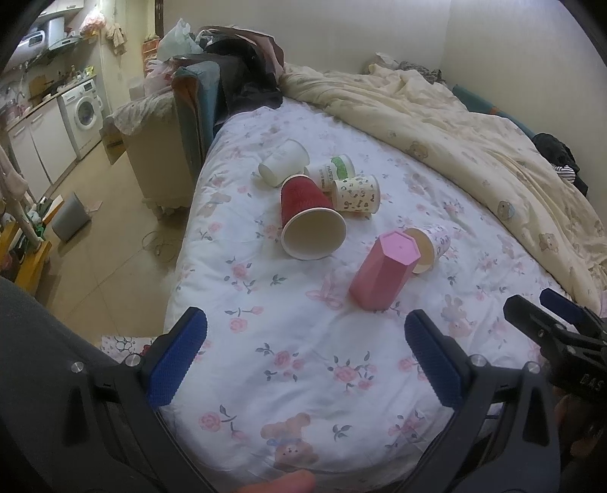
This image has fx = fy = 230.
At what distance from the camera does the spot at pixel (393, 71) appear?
1099 mm

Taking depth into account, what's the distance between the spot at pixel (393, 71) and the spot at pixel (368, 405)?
1621 mm

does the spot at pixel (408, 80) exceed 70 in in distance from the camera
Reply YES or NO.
NO

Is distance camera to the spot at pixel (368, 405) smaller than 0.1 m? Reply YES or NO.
NO

